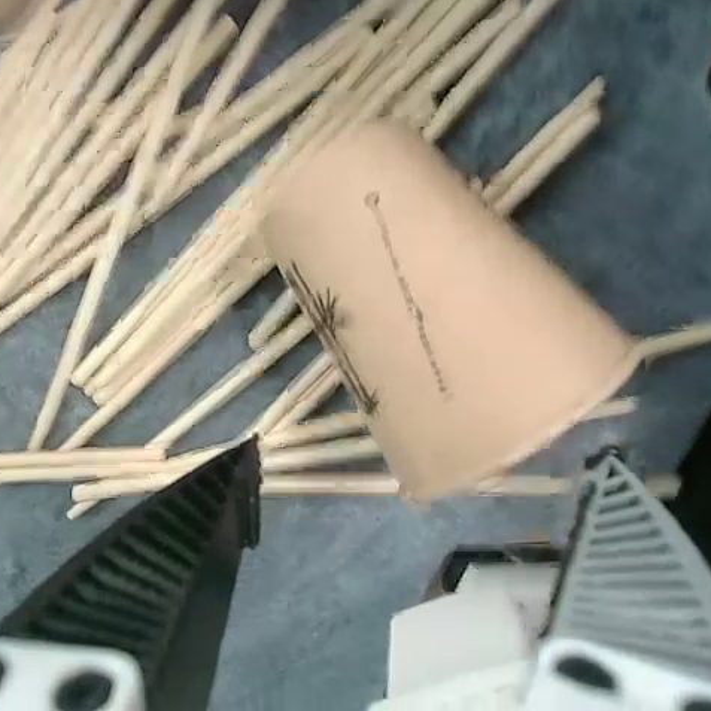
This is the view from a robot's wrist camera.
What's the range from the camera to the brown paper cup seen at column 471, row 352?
Approximately 16.1 cm.

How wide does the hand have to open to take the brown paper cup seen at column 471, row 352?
Best guess: 5.7 cm.

